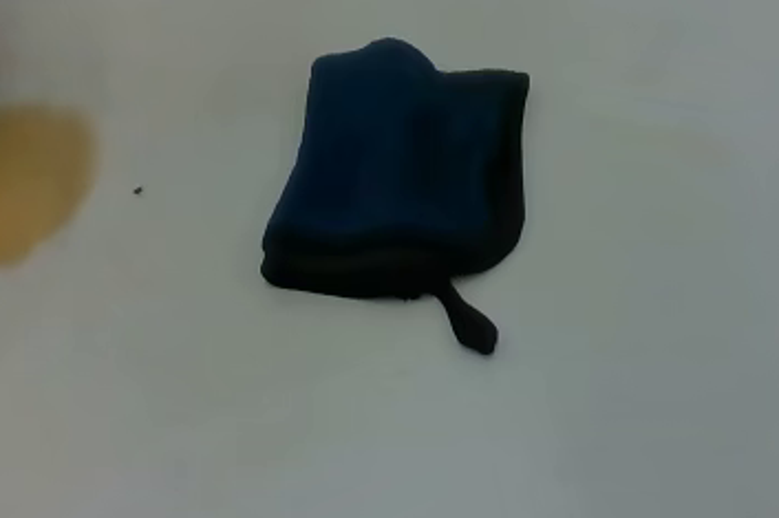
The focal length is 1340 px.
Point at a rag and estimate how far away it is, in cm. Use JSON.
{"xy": [396, 181], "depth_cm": 56.4}
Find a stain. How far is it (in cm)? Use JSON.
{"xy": [7, 181], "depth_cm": 60.5}
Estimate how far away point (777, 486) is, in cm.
49.0
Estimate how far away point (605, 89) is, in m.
0.60
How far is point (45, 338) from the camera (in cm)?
55.7
